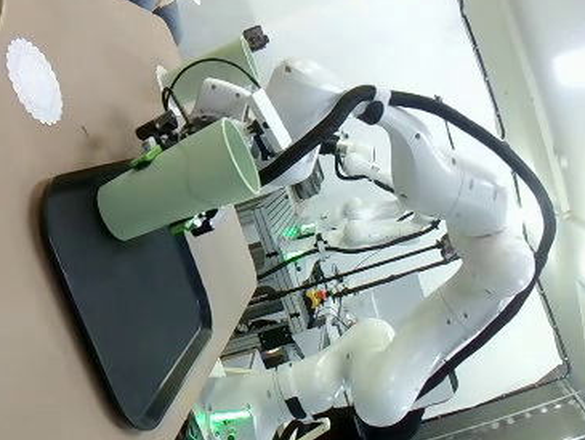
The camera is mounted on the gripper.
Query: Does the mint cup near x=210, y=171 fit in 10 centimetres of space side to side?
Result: Yes.
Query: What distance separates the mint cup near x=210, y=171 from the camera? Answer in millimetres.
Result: 544 millimetres.
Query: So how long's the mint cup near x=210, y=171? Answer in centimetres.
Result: 16.6 centimetres.
